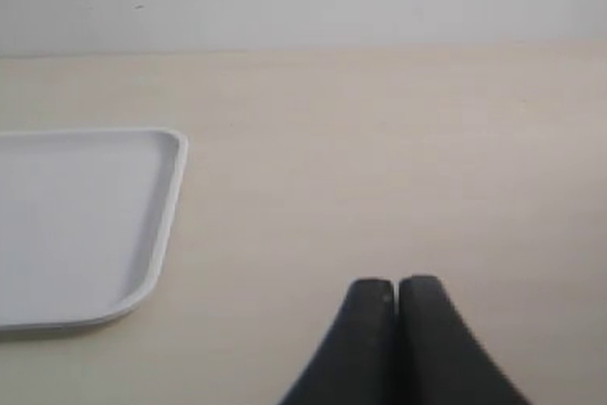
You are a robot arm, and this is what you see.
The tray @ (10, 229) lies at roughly 45.6 cm from the camera.
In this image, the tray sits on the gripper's left.
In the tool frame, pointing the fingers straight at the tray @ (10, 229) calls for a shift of 21.4 cm to the left and 14.5 cm down.
